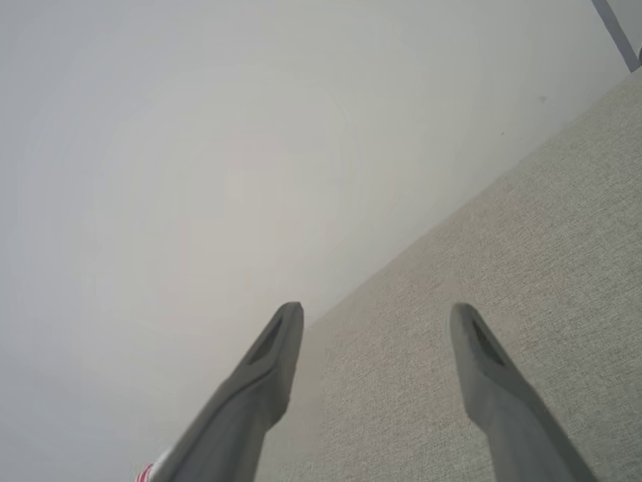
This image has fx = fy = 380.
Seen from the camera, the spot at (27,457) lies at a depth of 39 inches.
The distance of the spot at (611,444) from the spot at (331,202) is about 19 inches.
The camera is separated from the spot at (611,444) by 6 inches.
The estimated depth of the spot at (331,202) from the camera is 23 inches.
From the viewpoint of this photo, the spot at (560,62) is 17 inches away.
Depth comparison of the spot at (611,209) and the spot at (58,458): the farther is the spot at (58,458).
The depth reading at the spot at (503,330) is 9 inches.
